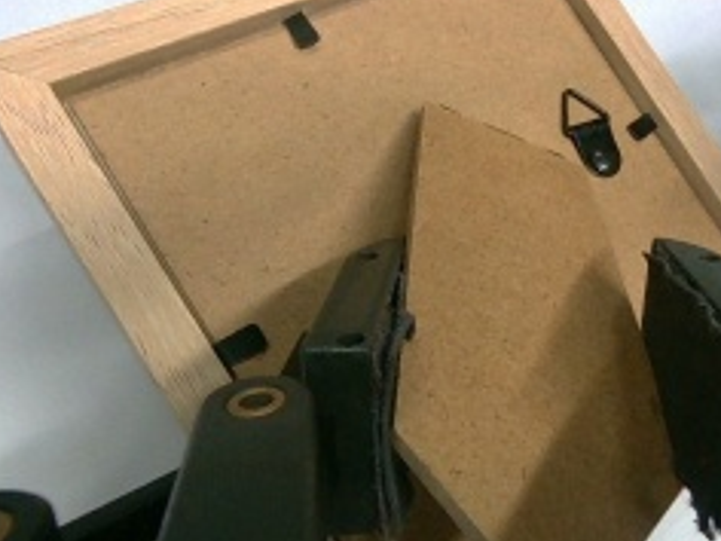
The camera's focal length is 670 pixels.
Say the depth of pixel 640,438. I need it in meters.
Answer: 0.080 meters
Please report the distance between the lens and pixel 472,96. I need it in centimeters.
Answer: 12.0 centimeters
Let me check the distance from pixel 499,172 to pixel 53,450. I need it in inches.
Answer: 3.6 inches
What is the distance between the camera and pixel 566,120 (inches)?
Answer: 4.9 inches
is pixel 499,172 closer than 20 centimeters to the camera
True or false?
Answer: true
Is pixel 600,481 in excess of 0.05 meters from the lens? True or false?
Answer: true
